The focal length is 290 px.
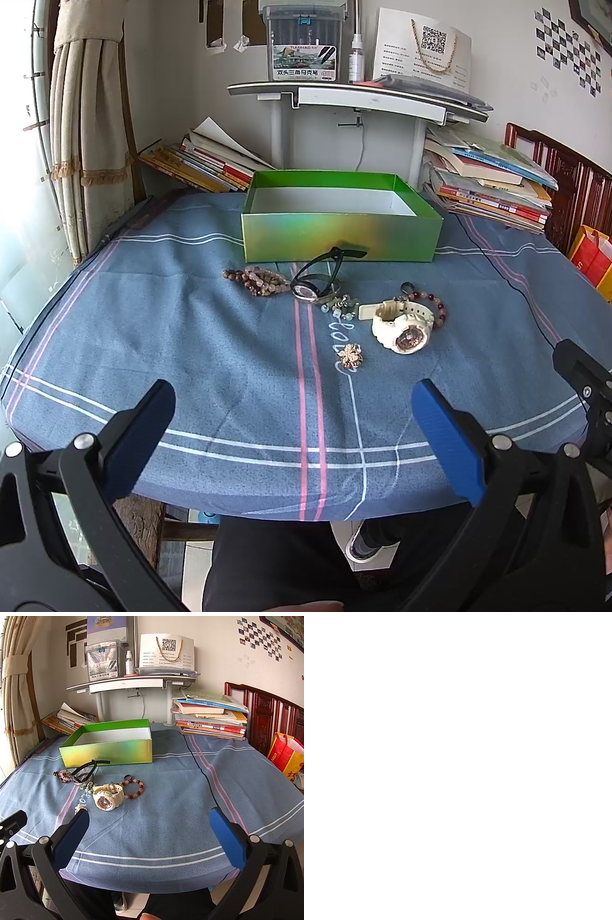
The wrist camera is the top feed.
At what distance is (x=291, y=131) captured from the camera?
2.093 feet

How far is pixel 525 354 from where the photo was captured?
274 millimetres

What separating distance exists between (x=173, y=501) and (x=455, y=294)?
396 millimetres

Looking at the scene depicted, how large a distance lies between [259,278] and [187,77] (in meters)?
0.609

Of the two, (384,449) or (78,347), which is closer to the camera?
(384,449)

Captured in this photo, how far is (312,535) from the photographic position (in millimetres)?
277

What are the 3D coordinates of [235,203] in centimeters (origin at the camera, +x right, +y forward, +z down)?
(-13.8, 53.4, -20.3)

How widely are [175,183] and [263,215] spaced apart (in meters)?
0.418

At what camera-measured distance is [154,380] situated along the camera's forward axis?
242 mm

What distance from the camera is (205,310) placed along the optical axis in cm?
31.5

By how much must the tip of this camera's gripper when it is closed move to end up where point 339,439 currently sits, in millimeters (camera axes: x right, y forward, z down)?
(34, 80, 75)

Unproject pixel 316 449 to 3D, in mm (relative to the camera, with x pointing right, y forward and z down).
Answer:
(9, 205, 112)

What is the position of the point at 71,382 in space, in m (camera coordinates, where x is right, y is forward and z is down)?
(-0.246, 0.225, 0.083)

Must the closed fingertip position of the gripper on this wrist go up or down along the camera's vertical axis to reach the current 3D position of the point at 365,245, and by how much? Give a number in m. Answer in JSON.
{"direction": "up", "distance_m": 0.112}

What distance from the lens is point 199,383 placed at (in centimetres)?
24.6

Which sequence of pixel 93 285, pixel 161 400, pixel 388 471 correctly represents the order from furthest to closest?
pixel 93 285, pixel 388 471, pixel 161 400

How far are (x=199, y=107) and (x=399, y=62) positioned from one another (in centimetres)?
48.9

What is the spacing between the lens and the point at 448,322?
315 mm

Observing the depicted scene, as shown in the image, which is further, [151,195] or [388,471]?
[151,195]

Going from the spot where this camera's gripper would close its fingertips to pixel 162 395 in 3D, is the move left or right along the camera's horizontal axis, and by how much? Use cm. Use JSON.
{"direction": "left", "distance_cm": 4.4}

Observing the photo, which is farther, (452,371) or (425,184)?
(425,184)

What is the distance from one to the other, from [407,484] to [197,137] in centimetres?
63.7

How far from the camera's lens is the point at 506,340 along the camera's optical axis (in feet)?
0.954

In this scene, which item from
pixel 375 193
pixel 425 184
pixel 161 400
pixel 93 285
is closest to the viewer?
pixel 161 400

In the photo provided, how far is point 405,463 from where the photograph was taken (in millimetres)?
195

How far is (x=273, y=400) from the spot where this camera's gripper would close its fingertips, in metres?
0.118

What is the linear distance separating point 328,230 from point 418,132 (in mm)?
456
